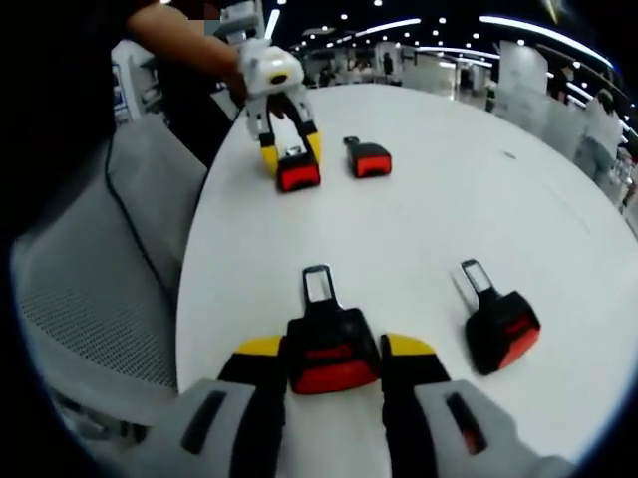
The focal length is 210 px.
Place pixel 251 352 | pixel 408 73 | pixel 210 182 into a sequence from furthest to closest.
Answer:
pixel 408 73, pixel 210 182, pixel 251 352

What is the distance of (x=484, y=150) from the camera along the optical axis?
12.81 inches

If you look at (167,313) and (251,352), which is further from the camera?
(167,313)

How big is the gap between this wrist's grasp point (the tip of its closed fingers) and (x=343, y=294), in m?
0.038

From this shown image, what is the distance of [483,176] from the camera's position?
0.824 ft

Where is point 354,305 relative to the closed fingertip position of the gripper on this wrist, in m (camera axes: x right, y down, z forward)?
(0.016, -0.017, 0.021)

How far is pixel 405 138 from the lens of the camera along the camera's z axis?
1.178 feet

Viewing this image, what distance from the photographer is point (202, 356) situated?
0.125 meters

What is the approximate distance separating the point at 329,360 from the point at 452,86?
19.318ft

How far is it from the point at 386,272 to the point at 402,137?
32.6cm

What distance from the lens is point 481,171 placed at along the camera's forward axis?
26.3cm

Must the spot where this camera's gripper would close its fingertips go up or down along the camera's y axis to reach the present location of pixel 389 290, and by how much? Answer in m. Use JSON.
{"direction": "up", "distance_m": 0.027}

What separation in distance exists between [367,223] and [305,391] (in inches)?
6.19

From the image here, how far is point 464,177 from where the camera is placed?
25.0 cm

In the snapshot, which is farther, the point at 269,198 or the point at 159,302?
the point at 269,198

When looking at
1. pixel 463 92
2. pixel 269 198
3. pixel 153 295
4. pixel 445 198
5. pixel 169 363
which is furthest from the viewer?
pixel 463 92

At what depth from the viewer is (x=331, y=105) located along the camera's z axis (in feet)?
2.224

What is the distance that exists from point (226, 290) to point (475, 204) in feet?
0.936

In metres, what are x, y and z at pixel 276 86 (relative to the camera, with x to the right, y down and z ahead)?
(-0.066, -0.205, 0.211)

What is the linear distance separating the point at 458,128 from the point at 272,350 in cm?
62.4

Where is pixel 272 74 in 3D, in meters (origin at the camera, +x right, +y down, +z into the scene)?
(-0.066, -0.206, 0.187)

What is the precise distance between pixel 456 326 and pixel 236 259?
7.78 inches

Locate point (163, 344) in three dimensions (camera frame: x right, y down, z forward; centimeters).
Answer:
(-14.9, 9.2, 13.1)

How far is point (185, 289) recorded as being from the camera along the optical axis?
0.559 ft

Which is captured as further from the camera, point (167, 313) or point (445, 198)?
point (445, 198)

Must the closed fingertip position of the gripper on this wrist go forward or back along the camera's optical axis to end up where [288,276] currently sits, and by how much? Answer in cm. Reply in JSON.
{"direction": "forward", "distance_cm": 4.5}

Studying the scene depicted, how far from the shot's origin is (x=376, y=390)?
4.06 inches
